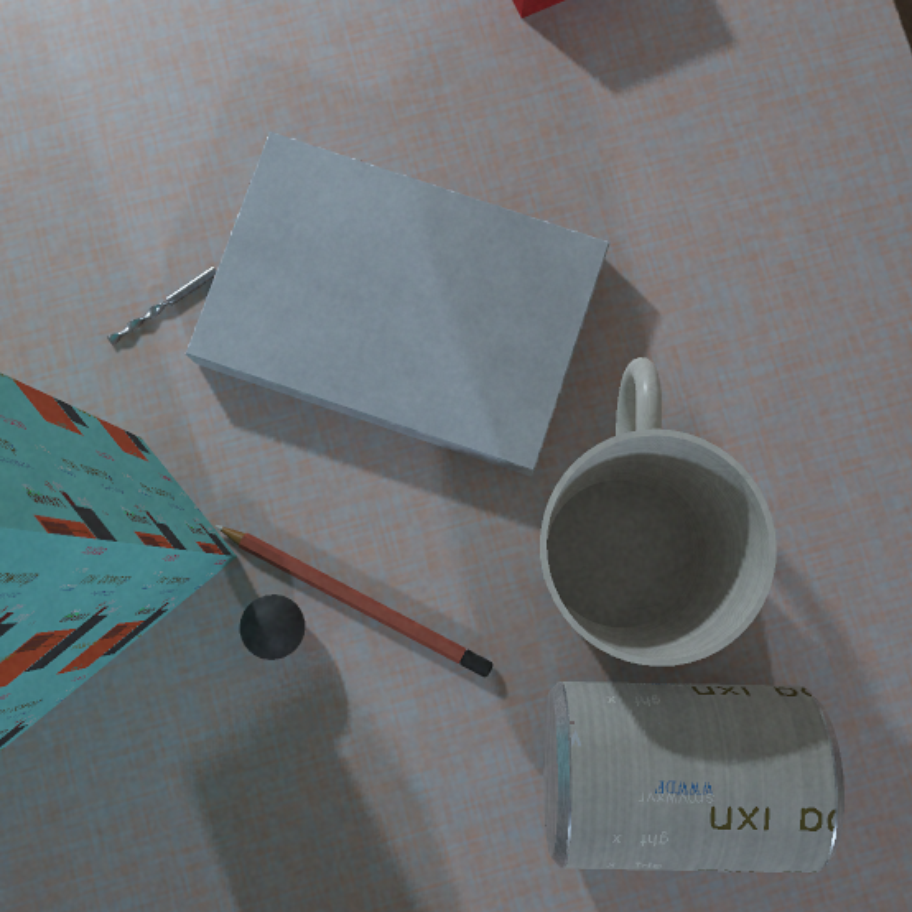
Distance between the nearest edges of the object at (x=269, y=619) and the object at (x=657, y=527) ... 11cm
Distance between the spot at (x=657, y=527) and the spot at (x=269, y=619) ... 18cm
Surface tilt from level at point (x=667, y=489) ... 83°
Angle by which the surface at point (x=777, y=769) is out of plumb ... 76°
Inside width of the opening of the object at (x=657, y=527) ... 8cm
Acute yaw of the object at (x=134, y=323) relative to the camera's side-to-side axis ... 36°
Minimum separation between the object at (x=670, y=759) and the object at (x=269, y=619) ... 11cm
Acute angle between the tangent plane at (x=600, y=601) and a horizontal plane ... 0°
